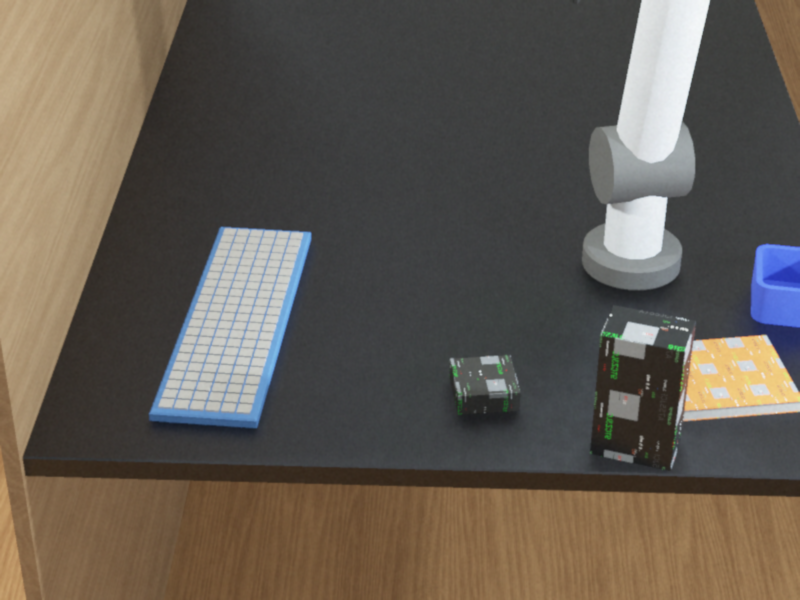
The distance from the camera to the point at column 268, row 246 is 2.25 m.
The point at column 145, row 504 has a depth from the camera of 2.70 m.
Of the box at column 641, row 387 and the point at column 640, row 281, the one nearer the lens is the box at column 641, row 387.
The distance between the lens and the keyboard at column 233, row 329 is 2.08 m.
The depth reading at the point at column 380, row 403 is 1.98 m.
